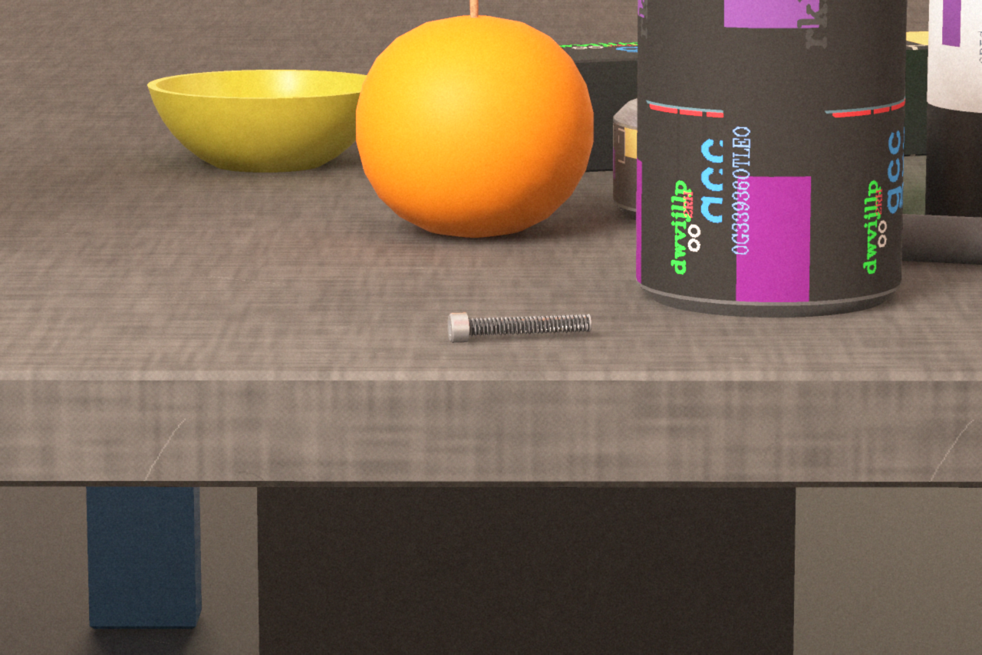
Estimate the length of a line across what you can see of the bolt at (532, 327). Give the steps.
Physical span ≈ 3.9 cm
Opposite edges: (447, 327), (591, 327)
Span in the image = 591 - 447 = 144 px
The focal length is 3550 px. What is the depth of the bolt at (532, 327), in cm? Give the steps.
Depth = focal length · physical span / span in the image = 3550 · 3.9 / 144 = 96.1 cm
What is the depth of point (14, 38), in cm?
165.9
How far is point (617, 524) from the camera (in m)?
2.85
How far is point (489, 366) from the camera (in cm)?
90.0
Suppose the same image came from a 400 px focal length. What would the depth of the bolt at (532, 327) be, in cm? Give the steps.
Depth = focal length · physical span / span in the image = 400 · 3.9 / 144 = 10.8 cm
